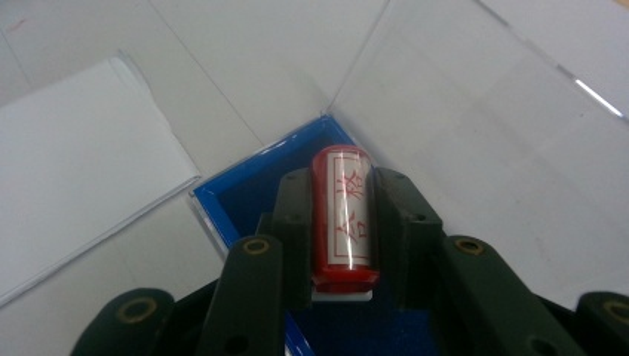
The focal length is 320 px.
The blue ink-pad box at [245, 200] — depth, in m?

0.156 m

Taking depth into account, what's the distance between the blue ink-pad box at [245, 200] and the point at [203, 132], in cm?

5.8 cm

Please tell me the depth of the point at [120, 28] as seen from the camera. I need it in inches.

8.6 in

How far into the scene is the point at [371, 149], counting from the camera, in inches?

7.5 in

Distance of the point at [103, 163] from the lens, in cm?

17.4 cm

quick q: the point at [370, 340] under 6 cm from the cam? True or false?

false

